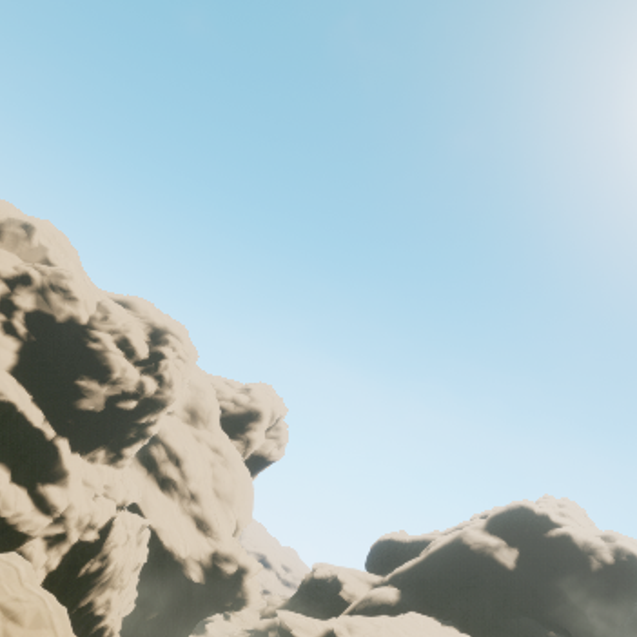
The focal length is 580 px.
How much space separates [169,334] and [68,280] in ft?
38.1

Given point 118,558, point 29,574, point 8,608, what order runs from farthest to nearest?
point 118,558, point 29,574, point 8,608

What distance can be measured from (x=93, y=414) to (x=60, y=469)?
19.3ft

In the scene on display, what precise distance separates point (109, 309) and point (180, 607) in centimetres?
3856

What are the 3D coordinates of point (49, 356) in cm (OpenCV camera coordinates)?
(-2559, 407, 6116)

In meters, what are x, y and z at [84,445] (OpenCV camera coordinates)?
(-21.97, 12.58, 59.41)

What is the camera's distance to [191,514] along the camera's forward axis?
267 feet

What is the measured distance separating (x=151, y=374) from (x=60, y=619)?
50.3m

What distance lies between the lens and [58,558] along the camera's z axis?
52.5 metres

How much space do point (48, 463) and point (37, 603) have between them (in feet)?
141

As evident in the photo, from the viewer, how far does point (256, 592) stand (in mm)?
79420

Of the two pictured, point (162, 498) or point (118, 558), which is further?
point (162, 498)

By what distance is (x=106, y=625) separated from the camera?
58190mm

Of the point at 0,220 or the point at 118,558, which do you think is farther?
the point at 0,220

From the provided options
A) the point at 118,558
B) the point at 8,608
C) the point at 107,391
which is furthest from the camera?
the point at 107,391

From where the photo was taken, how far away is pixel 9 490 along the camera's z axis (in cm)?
5176

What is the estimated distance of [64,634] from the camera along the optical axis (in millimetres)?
15690

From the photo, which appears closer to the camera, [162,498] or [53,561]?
[53,561]

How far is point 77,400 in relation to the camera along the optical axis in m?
58.1

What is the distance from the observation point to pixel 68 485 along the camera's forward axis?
182 ft

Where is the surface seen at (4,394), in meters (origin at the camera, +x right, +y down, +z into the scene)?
(-25.90, 6.74, 53.20)

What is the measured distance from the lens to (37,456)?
55.0 m

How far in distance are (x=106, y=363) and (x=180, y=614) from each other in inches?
1400
